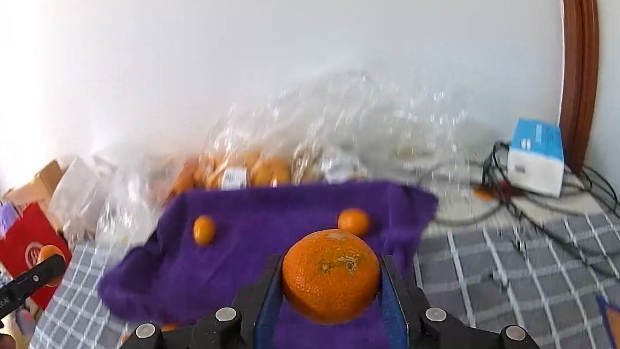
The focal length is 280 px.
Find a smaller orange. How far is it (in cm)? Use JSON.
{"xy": [353, 222], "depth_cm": 29.8}
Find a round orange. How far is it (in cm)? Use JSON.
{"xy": [331, 270], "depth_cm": 9.7}
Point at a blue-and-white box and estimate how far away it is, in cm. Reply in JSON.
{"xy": [536, 165], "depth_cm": 29.5}
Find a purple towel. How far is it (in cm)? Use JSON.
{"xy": [168, 280], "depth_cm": 29.3}
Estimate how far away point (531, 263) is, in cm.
22.7
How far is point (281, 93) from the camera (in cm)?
44.2
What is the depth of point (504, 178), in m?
0.34
